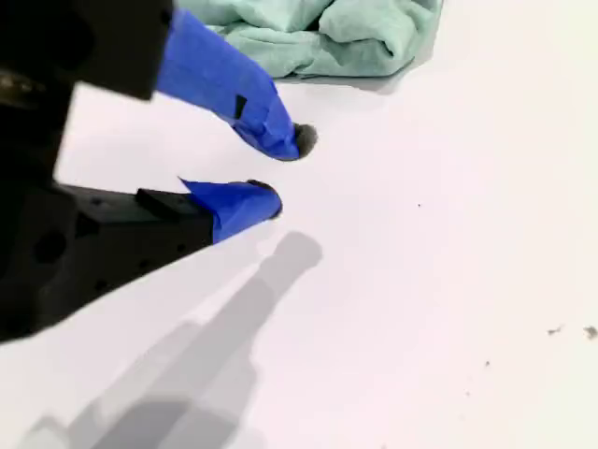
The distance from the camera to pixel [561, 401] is 7 cm.
